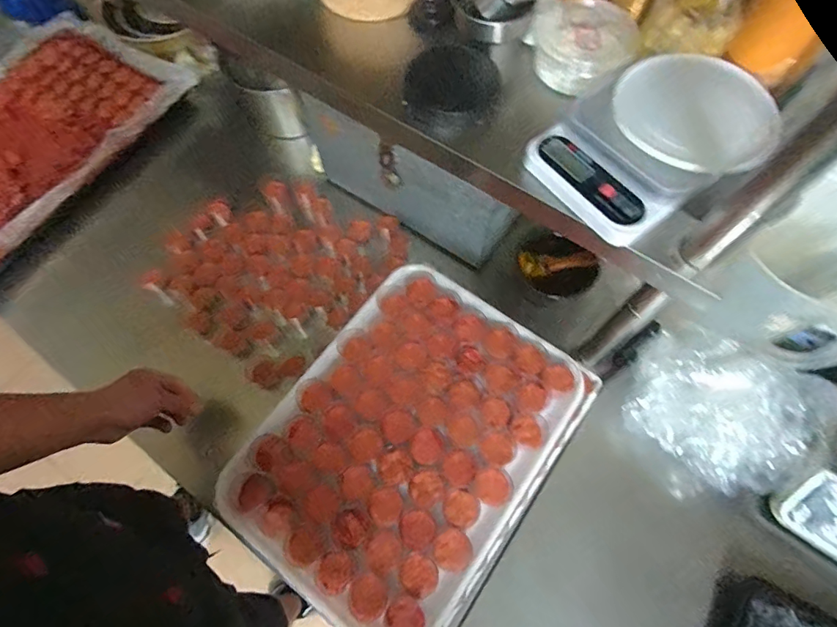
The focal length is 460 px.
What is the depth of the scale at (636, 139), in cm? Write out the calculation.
Endpoints: (556, 199), (753, 77)
Actual size ≈ 23.9 cm
Size in pixels = √((753 - 556)² + (199 - 77)²) = 232 px
Depth = focal length × actual size / size in pixels = 460 × 23.9 / 232 = 47.4 cm
